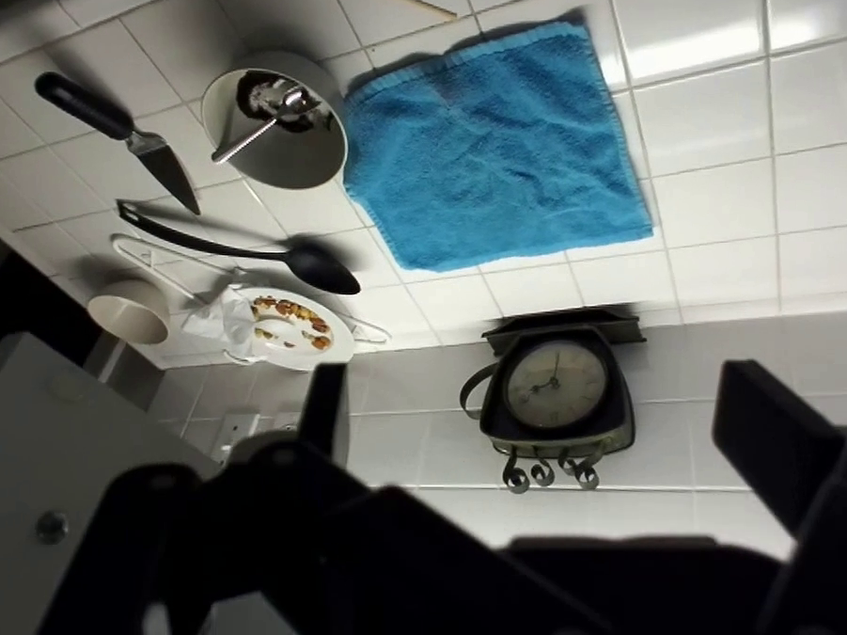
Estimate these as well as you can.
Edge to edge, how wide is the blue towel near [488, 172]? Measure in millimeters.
Close to 302 mm.

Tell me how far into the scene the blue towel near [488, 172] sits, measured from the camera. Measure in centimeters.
It's 73.8 cm away.

